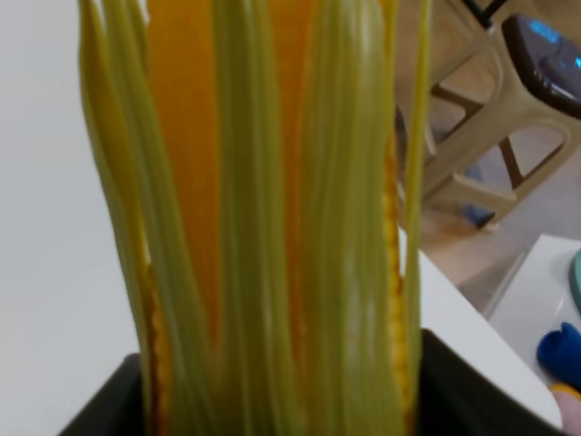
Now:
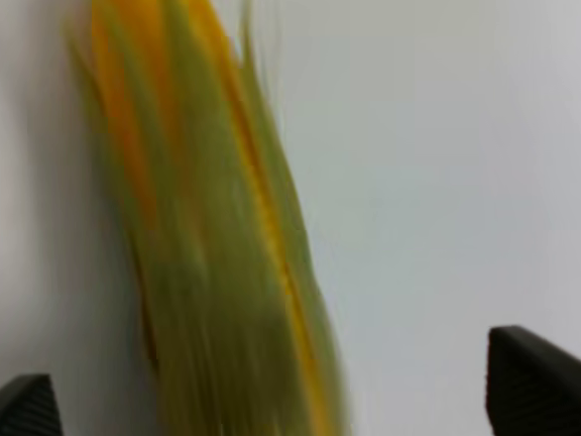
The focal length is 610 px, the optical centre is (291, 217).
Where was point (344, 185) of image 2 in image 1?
[84, 283]
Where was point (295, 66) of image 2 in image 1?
[30, 222]
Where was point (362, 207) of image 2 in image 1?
[101, 293]
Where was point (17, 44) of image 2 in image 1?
out of view
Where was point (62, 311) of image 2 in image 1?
out of view
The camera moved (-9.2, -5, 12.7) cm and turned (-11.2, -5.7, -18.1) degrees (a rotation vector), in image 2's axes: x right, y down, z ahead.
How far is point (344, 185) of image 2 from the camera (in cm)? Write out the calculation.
In image 1: (84, 283)
Lens distortion: small
Corrected for the turn = (84, 283) rotated by (11.2, 5.7, 18.1) degrees = (156, 108)
Disparity in x = 156 − 344 = -188 px
Pixels from centre = 156 − 291 = -135 px
Depth = (focal length × move right − pixels from centre × move ahead) ÷ disparity = (610 × (-9.2) − (-135) × 12.7) ÷ (-188) = (-5612 − (-1714.5)) ÷ (-188) = -3897.5 ÷ (-188) = 20.7 cm
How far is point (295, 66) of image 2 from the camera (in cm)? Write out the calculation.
In image 1: (30, 222)
Lens distortion: small
Corrected for the turn = (30, 222) rotated by (11.2, 5.7, 18.1) degrees = (122, 33)
Disparity in x = 122 − 295 = -173 px
Pixels from centre = 122 − 291 = -169 px
Depth = (focal length × move right − pixels from centre × move ahead) ÷ disparity = (610 × (-9.2) − (-169) × 12.7) ÷ (-173) = (-5612 − (-2146.3)) ÷ (-173) = -3465.7 ÷ (-173) = 20.0 cm
